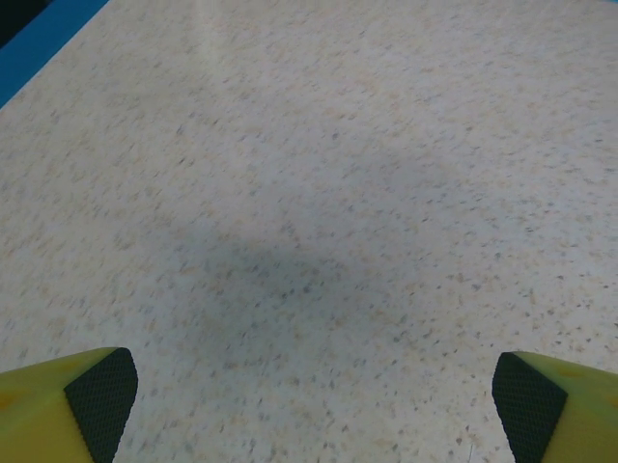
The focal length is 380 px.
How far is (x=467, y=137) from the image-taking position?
0.851 ft

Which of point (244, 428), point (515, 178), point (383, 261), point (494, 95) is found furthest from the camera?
point (494, 95)

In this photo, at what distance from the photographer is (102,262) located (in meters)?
0.21

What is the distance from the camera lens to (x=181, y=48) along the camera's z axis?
0.29 meters

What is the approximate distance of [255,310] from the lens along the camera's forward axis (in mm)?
198

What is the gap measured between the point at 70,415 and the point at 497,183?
9.78 inches

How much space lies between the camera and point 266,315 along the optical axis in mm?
197

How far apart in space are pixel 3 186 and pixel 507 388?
27.9 centimetres

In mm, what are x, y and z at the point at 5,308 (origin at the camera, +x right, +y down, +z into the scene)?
(-157, 40, 193)

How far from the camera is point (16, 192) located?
0.23 m

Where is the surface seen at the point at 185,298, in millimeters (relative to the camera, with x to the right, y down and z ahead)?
(-65, 36, 199)

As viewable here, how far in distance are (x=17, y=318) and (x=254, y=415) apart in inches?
5.17

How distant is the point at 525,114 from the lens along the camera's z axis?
272 mm

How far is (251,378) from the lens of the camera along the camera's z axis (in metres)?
0.18

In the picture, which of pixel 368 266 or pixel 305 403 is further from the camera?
pixel 368 266

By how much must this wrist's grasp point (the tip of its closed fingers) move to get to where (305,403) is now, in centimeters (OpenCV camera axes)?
(-0.3, 4.8, 8.5)

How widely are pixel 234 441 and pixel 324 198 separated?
13.9cm

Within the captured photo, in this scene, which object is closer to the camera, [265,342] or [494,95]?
[265,342]

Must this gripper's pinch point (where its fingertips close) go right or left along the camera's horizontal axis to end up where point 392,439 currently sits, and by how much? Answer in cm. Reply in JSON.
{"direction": "right", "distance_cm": 3.7}

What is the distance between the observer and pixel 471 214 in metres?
0.23

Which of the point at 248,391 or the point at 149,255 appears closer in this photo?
the point at 248,391

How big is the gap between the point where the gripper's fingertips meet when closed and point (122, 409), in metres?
0.05

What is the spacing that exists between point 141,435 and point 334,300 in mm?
111

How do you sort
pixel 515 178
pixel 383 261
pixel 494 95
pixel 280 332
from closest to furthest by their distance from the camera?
pixel 280 332, pixel 383 261, pixel 515 178, pixel 494 95

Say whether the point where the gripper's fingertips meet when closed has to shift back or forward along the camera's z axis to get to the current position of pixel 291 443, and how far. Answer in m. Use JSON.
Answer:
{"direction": "forward", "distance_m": 0.077}

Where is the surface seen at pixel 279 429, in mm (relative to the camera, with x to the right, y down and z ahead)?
(-14, 92, 172)

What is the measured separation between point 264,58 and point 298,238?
0.516ft
